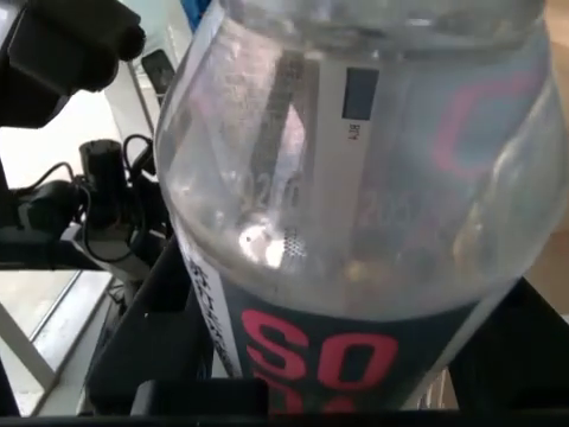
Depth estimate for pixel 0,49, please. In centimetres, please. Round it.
15
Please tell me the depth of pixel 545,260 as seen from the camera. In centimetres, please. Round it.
86
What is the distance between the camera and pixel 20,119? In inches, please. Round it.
7
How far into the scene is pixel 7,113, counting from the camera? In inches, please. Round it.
7
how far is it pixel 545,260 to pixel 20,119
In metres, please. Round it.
0.99
